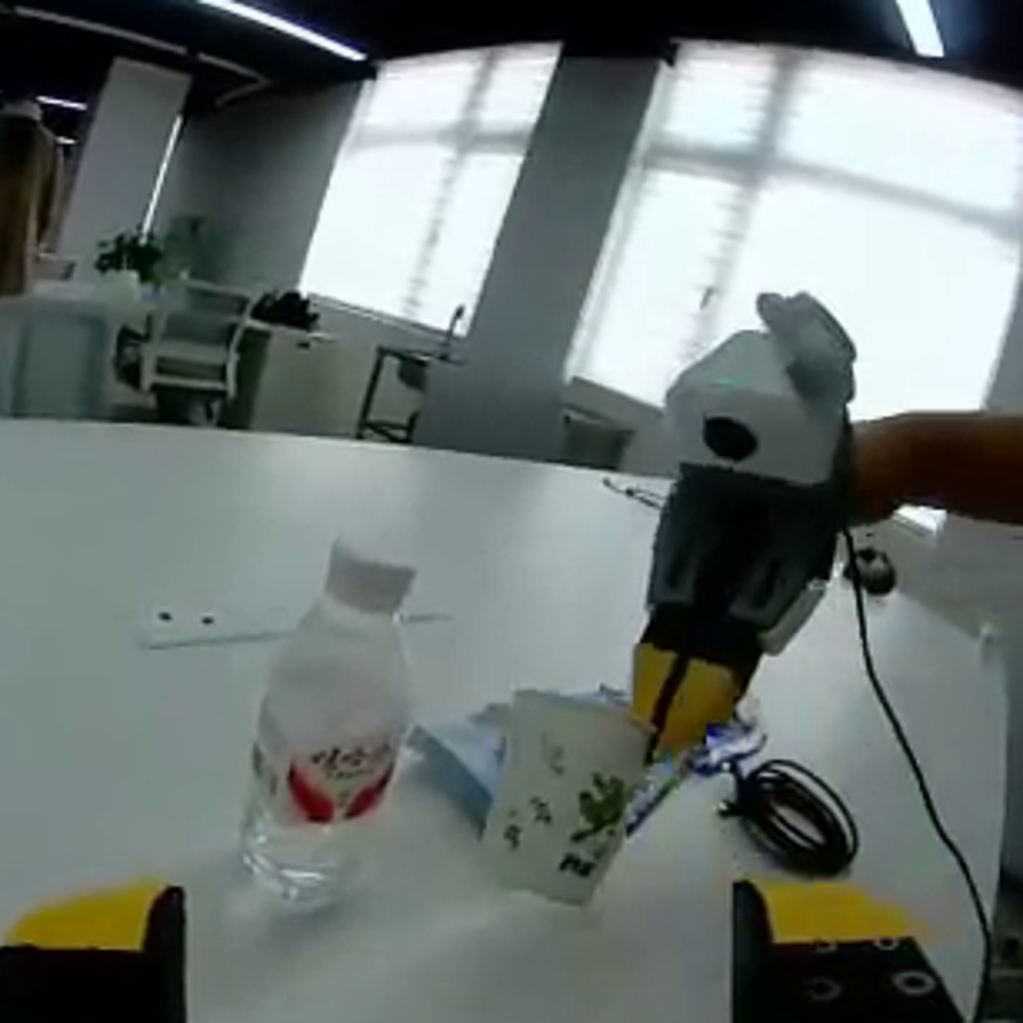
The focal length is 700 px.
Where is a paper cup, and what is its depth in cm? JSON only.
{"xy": [578, 754], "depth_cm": 30.5}
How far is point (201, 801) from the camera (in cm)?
34.5
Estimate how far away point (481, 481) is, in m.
1.261
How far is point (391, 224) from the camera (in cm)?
385.5
